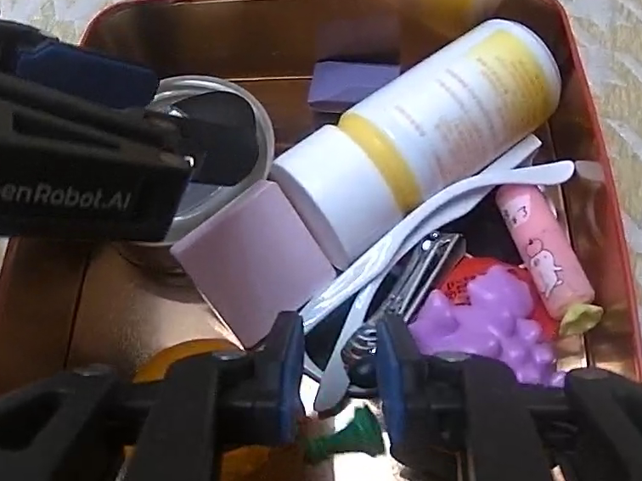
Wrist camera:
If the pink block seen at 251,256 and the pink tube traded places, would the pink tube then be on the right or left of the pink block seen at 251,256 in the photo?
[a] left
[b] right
a
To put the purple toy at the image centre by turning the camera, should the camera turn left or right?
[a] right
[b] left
a
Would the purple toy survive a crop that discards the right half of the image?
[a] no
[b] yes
a
